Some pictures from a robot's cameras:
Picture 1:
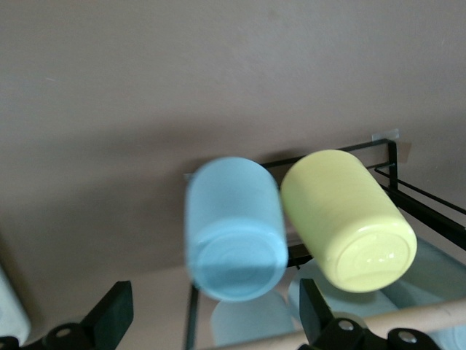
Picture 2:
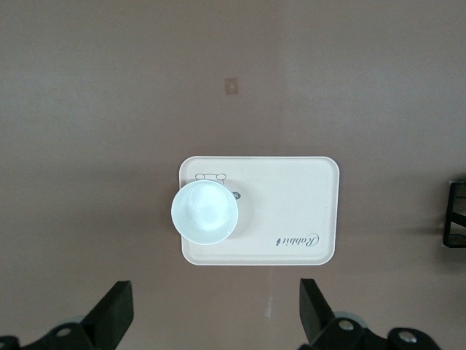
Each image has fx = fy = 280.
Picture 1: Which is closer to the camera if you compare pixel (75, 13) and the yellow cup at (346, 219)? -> yellow cup at (346, 219)
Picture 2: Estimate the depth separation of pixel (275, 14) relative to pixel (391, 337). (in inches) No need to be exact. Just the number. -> 16
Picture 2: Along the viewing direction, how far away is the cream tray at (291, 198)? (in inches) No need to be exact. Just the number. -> 22
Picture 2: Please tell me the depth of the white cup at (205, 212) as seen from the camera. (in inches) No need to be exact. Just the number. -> 21
